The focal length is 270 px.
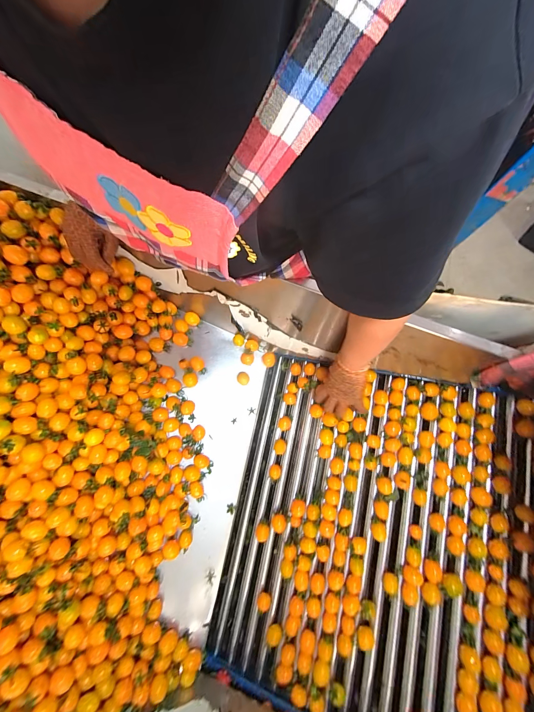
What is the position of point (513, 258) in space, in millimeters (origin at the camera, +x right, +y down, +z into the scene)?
(1281, -507, 1426)

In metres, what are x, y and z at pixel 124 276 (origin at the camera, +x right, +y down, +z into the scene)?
(-0.271, -0.152, 0.522)

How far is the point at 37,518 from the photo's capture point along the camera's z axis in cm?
43.5

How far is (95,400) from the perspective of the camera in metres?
0.500

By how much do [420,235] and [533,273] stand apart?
69.36 inches

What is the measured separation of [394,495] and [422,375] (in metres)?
0.245

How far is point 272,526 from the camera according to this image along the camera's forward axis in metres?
0.575

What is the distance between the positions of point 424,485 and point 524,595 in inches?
7.86

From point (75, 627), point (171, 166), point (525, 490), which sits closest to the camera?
point (171, 166)

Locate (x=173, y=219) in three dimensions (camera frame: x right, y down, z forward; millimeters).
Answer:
(-67, -98, 197)

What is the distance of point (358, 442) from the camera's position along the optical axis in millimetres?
577

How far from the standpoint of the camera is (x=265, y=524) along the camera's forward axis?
0.585 metres

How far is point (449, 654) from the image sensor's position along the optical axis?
0.456 m

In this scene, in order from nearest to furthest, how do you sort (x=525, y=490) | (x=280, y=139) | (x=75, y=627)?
(x=280, y=139) → (x=75, y=627) → (x=525, y=490)

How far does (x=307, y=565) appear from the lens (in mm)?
545

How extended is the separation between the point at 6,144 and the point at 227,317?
1031 millimetres

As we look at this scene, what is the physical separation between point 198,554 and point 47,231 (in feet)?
2.097

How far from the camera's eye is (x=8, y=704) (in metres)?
0.389

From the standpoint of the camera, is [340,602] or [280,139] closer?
[280,139]

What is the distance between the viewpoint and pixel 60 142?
17.7cm

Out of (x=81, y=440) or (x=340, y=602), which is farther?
(x=340, y=602)

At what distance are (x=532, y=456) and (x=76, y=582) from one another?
2.675ft

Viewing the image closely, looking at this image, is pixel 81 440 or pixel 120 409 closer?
pixel 81 440
